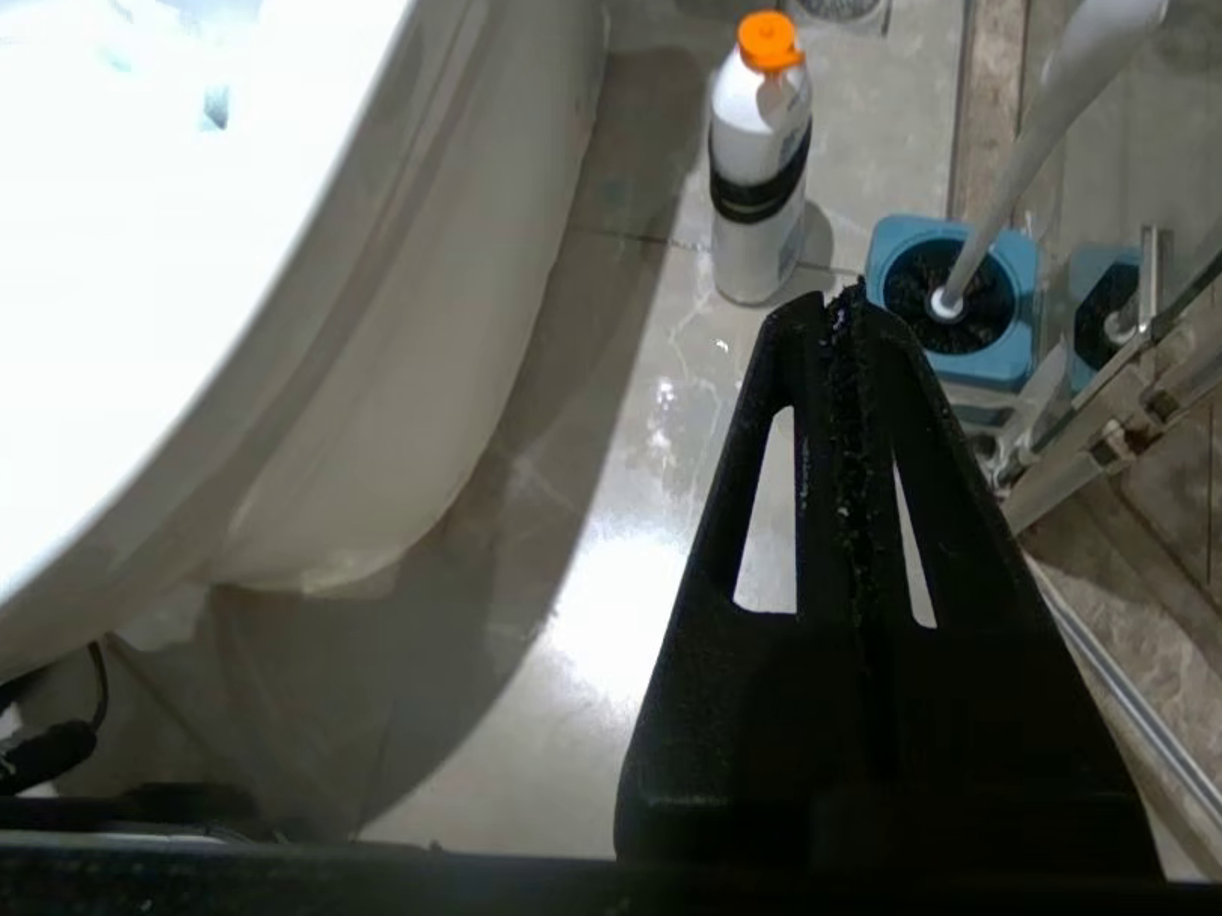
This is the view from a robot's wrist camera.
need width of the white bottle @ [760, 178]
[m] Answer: Maybe 0.06 m.
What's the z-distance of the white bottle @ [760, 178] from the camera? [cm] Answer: Roughly 59 cm.
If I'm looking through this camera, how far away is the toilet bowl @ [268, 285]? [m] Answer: Approximately 0.32 m.
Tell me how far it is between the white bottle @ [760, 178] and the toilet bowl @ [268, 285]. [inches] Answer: Around 13 in.
